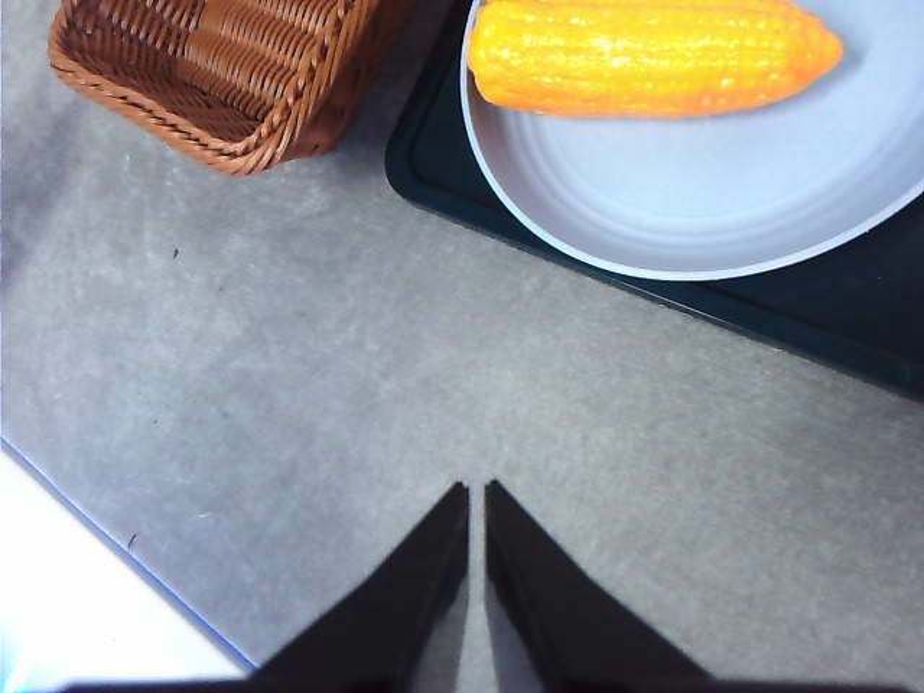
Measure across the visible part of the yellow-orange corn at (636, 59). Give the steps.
Real size ≈ 13.5 cm
Edge pixels: (468, 59), (840, 59)
Size in pixels = 840 - 468 = 372 px
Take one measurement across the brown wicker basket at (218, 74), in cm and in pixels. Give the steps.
Real size ≈ 14.7 cm
Edge pixels: (71, 87), (367, 87)
Size in pixels = 367 - 71 = 296 px
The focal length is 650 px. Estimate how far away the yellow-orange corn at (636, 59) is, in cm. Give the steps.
Depth = focal length × real size / size in pixels = 650 × 13.5 / 372 = 23.6 cm
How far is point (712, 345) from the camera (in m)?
0.251
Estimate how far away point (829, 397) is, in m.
0.232
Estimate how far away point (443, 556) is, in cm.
9.0
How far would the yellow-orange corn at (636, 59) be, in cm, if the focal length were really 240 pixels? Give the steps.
Depth = focal length × real size / size in pixels = 240 × 13.5 / 372 = 8.7 cm
